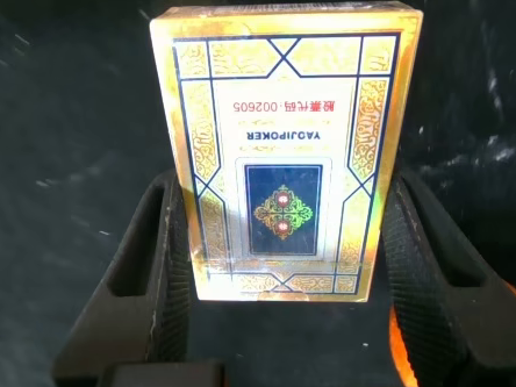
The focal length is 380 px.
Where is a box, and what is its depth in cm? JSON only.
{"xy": [284, 74], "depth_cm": 8.7}
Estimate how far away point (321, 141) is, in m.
0.10
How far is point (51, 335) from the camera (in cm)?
28.8
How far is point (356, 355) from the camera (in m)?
0.25
